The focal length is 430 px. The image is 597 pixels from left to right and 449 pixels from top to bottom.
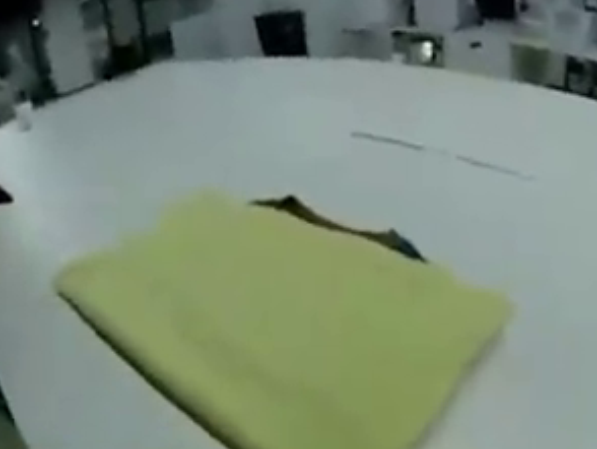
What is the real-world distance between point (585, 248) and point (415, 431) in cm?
26.6

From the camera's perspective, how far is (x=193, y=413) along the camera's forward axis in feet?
0.811

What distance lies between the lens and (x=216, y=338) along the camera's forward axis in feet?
0.995

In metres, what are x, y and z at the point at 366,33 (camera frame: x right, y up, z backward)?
(0.470, 1.427, -2.943)

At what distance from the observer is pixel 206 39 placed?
7.049ft

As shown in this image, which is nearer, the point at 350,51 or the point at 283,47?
the point at 283,47

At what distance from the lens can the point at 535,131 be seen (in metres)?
0.640

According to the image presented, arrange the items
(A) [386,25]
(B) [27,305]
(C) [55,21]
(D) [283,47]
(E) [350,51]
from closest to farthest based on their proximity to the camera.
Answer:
(B) [27,305], (A) [386,25], (D) [283,47], (E) [350,51], (C) [55,21]

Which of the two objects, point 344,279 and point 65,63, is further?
point 65,63

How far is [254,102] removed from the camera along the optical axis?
92.2 centimetres

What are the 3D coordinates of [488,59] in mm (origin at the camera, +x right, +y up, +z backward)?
(1048, 976, -2168)

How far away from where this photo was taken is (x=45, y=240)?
49.1cm

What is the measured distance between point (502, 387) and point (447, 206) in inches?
9.36

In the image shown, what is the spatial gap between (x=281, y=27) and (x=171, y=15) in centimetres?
361.5

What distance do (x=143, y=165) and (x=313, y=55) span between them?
267.1 cm

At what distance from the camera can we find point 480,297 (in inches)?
11.83

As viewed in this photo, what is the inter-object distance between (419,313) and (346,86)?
78.5cm

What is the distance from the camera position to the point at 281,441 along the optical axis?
0.221 metres

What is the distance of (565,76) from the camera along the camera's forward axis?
12.226 feet

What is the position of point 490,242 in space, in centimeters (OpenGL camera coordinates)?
(17.6, -1.3, -37.0)

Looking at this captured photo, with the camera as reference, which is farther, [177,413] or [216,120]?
[216,120]

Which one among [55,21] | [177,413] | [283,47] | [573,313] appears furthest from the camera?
[55,21]

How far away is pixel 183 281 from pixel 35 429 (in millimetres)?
182
